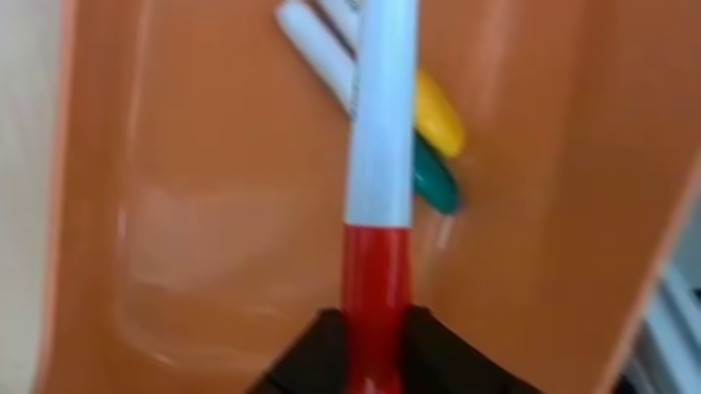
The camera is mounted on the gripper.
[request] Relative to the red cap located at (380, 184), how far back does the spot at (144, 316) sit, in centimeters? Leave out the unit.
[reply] 8.3
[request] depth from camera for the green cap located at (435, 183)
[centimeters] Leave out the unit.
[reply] 18.3
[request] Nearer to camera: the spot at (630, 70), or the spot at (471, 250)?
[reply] spot at (630, 70)
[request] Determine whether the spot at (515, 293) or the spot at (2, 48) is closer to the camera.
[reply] spot at (2, 48)
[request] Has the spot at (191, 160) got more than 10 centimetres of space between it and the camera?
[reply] yes
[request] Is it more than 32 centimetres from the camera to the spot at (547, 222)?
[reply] no
